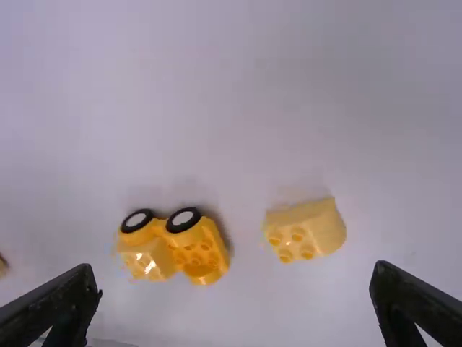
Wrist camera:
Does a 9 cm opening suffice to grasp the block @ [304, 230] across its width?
Yes
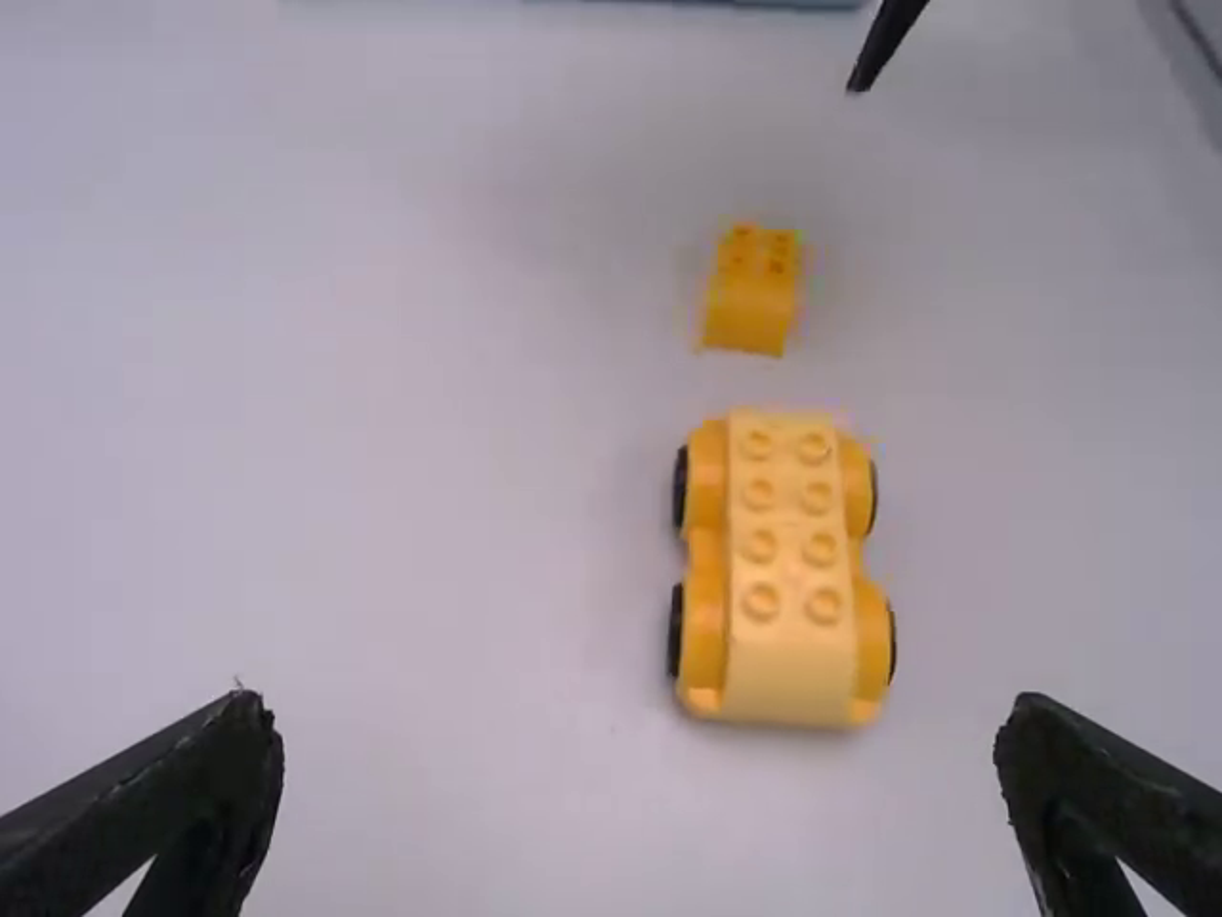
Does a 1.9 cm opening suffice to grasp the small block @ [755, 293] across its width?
No
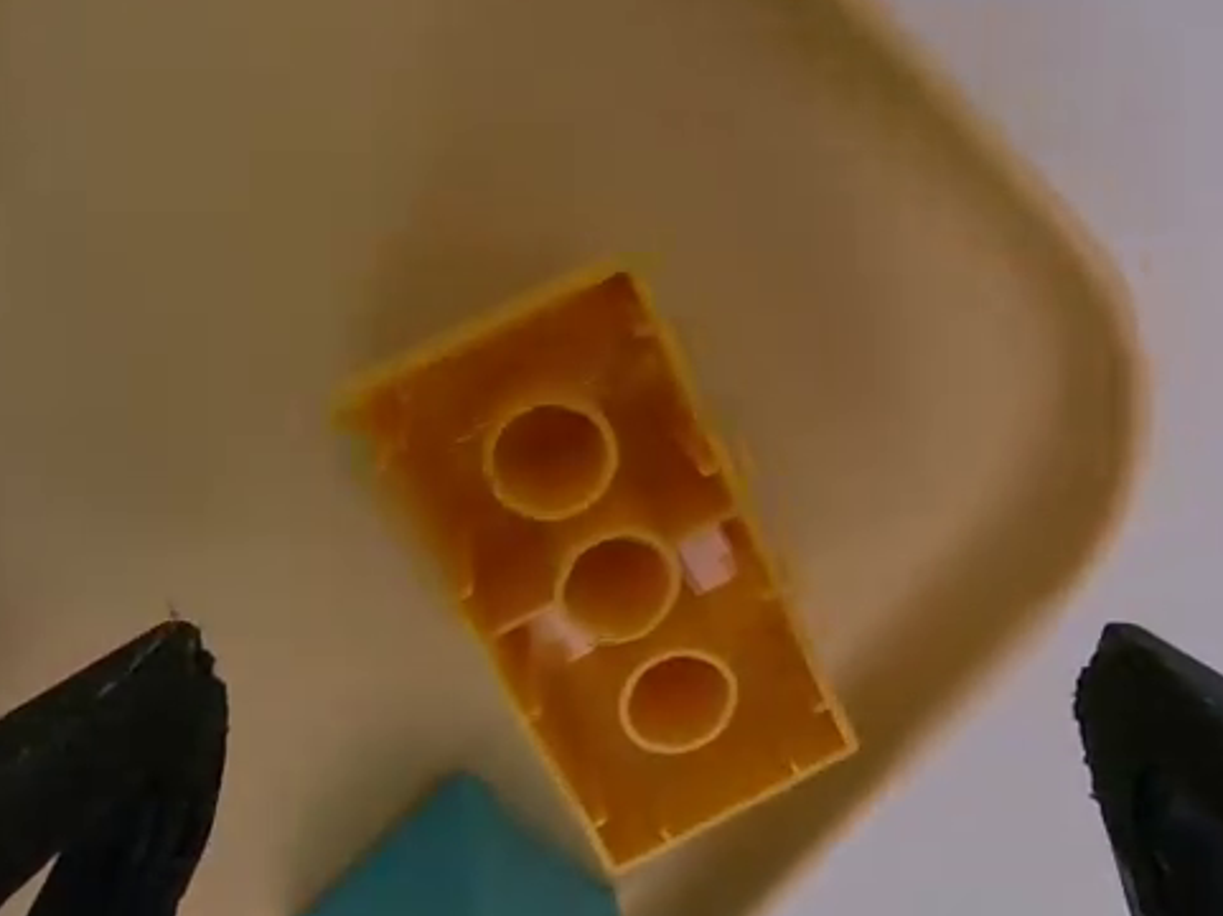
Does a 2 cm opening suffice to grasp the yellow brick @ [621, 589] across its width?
No
